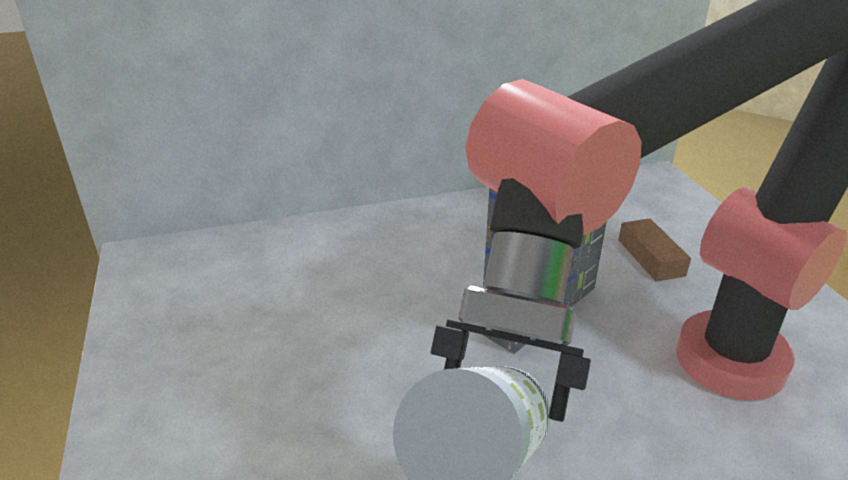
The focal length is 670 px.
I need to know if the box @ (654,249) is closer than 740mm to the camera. No.
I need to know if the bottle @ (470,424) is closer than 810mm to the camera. Yes.
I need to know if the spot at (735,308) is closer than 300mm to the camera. No.
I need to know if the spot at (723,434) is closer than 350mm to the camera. No.
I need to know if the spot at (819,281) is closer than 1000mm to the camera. Yes.
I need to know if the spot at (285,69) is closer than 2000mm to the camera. Yes.
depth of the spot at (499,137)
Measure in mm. Close to 532mm.
